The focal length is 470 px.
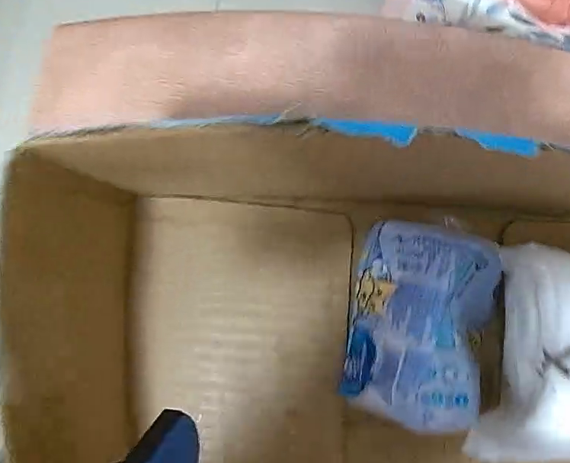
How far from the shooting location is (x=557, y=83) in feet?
0.786

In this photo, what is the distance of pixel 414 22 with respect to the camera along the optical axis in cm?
25.0

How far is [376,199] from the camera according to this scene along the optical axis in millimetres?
227

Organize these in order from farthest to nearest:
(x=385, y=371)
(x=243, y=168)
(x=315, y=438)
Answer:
(x=315, y=438), (x=385, y=371), (x=243, y=168)

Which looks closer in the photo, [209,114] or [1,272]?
[1,272]

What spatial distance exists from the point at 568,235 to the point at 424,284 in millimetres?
102

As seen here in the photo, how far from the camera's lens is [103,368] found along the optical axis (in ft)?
0.690

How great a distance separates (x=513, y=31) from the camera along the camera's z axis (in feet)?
2.131

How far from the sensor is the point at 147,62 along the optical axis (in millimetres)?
258

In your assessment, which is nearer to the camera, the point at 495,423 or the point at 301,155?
the point at 301,155

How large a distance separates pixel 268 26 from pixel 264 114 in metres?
0.056

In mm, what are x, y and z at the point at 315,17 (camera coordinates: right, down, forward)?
(13, -124, 253)

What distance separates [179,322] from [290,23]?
176 mm

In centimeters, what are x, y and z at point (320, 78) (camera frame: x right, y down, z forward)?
(1.7, -8.5, 24.9)

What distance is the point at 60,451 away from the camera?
16.5 centimetres

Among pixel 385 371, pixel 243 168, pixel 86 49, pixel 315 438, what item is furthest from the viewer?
pixel 86 49

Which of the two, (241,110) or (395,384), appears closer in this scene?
(395,384)

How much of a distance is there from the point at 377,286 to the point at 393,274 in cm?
1.1

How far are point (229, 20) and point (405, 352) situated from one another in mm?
207

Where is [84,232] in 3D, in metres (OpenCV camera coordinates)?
(-0.090, -0.001, 0.197)

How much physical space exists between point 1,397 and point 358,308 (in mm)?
166

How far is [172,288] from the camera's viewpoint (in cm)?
24.1

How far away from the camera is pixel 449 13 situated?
67.2cm
